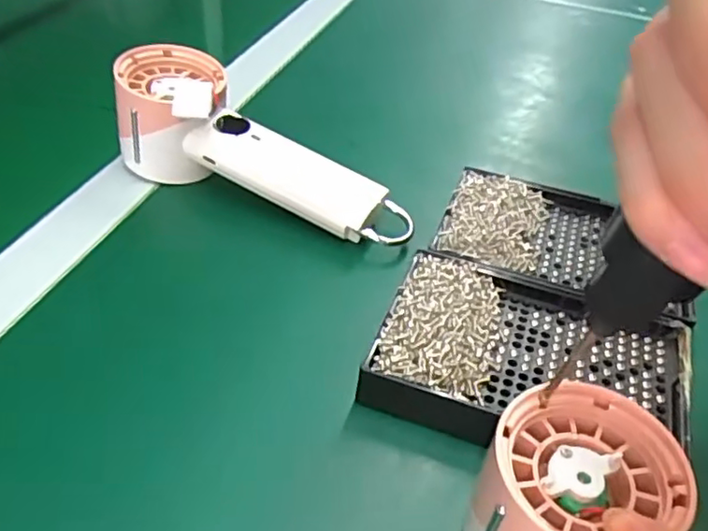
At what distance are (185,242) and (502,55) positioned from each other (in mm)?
387

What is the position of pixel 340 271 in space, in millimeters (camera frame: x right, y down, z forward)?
(-7, 3, 356)

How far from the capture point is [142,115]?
36.0 cm

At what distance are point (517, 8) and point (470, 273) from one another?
1.622 feet

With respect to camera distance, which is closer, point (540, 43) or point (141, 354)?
point (141, 354)

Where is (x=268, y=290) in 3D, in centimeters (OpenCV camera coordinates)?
(-4.7, 1.4, 35.1)

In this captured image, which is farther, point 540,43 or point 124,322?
point 540,43

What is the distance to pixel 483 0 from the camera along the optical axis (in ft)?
2.302

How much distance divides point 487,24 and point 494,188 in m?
0.360

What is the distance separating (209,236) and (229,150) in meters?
0.052

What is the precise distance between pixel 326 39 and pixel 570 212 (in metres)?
0.312

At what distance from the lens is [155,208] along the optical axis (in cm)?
38.1

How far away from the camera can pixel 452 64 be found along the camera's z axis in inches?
22.56

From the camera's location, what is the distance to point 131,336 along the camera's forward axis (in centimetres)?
33.4

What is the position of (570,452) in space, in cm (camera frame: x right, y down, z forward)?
(7.4, 6.4, 21.3)

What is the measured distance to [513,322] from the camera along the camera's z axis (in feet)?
0.997

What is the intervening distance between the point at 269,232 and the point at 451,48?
0.323m

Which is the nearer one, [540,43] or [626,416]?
[626,416]

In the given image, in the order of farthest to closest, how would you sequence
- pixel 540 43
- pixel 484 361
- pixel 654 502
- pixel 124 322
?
pixel 540 43, pixel 124 322, pixel 484 361, pixel 654 502

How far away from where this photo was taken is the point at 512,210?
35.8 centimetres

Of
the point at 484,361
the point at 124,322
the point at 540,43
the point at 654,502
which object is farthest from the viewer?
the point at 540,43

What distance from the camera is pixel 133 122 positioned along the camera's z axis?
14.43 inches

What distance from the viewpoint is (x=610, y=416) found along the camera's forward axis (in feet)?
0.718
